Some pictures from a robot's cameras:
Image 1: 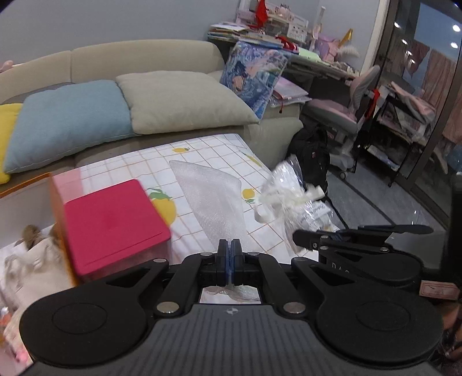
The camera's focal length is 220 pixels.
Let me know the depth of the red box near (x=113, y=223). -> Approx. 226 mm.
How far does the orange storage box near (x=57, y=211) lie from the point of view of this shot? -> Approx. 223 mm.
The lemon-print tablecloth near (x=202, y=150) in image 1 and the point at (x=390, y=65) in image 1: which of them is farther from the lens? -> The point at (x=390, y=65) in image 1.
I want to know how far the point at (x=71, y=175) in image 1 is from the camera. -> Approx. 421 mm.
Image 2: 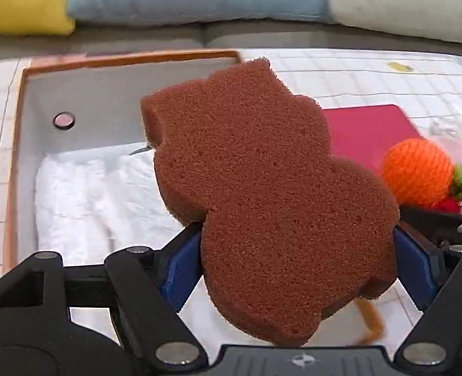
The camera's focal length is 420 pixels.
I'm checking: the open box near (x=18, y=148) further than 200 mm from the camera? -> Yep.
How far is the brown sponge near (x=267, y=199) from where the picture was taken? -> Approx. 144 mm.
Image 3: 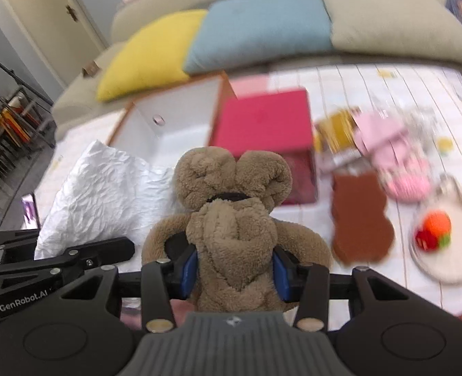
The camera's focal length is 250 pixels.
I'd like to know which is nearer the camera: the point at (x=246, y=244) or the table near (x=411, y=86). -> The point at (x=246, y=244).
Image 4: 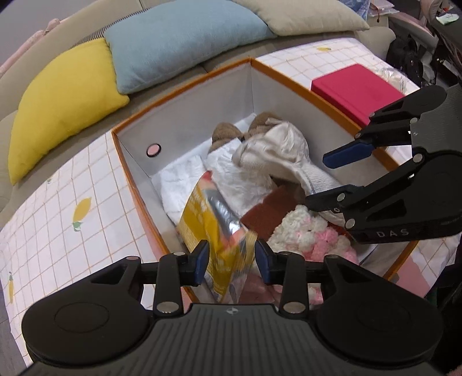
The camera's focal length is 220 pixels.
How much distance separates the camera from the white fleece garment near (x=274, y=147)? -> Approx. 195 mm.
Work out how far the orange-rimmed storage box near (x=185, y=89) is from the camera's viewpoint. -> Approx. 248 mm.
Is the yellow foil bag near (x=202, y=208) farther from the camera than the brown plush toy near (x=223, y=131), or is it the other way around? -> The brown plush toy.
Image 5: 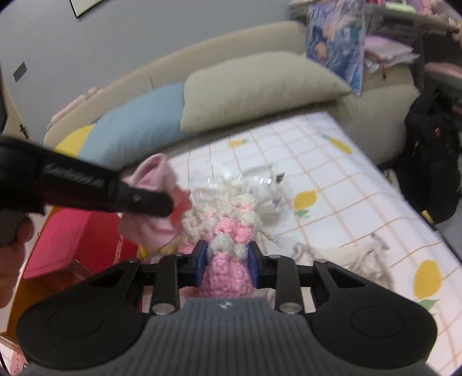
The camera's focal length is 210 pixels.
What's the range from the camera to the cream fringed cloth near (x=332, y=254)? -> Approx. 207 mm.
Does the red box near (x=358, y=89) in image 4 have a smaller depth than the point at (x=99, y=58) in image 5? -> Yep.
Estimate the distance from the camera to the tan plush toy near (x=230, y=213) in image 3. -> Approx. 134 mm.
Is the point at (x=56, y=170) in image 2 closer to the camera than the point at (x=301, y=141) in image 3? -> Nope.
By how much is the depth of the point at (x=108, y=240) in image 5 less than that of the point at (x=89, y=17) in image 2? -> 328 mm.
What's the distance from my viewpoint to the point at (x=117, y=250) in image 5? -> Approx. 235 mm.
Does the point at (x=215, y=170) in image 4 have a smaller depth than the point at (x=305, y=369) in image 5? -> Nope.
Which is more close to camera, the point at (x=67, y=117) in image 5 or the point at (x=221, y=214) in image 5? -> The point at (x=221, y=214) in image 5.
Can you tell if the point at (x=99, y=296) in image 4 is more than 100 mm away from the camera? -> Nope.
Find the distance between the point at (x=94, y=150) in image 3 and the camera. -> Approx. 174 mm.
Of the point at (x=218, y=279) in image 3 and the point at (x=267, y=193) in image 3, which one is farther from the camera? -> The point at (x=267, y=193) in image 3.
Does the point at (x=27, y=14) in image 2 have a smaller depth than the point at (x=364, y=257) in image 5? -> Nope.
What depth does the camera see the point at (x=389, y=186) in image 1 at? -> Approx. 1545 mm.
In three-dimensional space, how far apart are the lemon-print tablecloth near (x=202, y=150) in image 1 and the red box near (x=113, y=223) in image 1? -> Approx. 405 mm.
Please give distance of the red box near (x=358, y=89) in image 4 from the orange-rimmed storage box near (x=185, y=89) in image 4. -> Approx. 217 mm.
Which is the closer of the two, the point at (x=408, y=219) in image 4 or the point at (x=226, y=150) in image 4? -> The point at (x=408, y=219) in image 4.
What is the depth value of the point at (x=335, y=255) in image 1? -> Approx. 140 mm.
